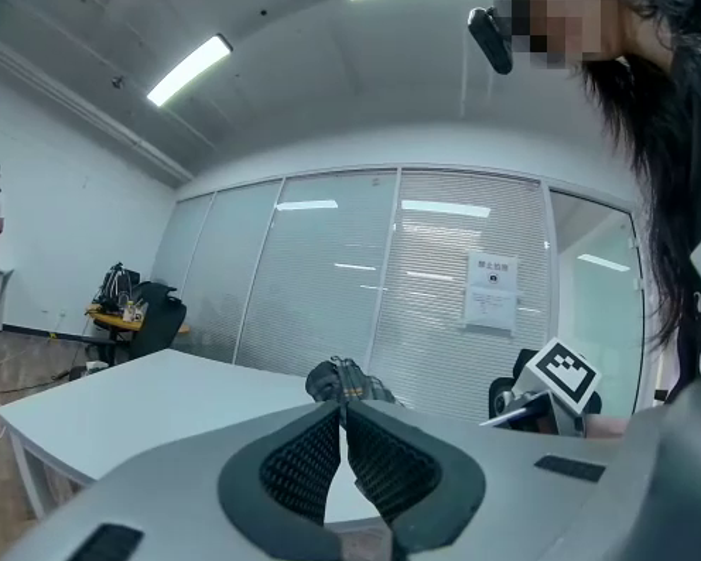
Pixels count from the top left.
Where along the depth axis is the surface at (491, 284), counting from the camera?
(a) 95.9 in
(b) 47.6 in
(b)
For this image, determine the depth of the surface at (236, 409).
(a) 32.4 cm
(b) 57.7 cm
(b)
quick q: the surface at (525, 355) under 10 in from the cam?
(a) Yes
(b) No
(b)
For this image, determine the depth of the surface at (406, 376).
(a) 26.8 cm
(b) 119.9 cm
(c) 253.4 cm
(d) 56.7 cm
(b)
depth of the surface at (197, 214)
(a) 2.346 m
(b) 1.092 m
(a)
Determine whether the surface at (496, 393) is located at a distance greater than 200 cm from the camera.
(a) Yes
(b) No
(b)
